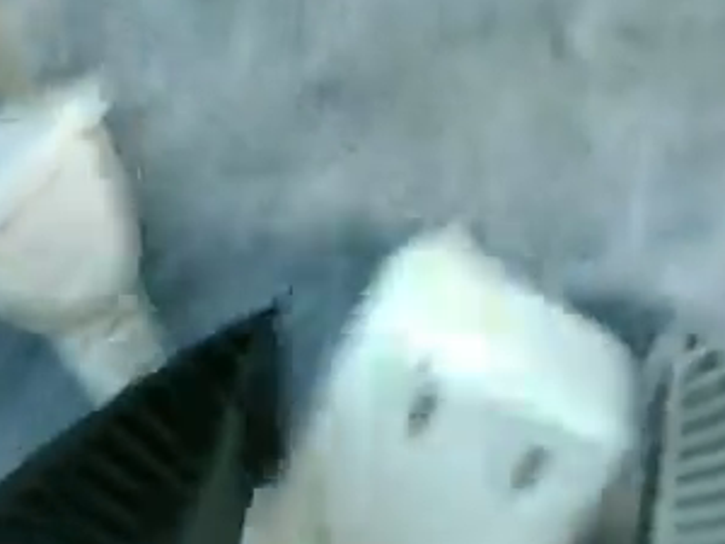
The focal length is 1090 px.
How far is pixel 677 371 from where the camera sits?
0.115 metres

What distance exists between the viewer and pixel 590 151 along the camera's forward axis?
11.2cm

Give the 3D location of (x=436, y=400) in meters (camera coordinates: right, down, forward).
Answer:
(0.007, 0.013, 0.111)

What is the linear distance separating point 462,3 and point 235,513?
0.187 ft

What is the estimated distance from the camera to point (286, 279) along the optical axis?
0.403 feet

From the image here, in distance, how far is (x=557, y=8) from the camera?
10.4 cm

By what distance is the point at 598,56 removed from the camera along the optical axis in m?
0.106

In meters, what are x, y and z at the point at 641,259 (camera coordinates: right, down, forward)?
(0.030, -0.001, 0.118)

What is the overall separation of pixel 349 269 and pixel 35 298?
0.117 ft

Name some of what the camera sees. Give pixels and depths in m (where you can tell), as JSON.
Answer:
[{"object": "white blocky outlet socket", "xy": [441, 496]}, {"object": "white cone-shaped plug", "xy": [30, 228], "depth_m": 0.119}]

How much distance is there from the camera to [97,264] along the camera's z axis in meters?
0.121

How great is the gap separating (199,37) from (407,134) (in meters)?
0.023

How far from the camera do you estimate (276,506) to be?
121mm

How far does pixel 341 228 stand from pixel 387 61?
20mm

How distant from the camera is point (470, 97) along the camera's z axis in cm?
10.9
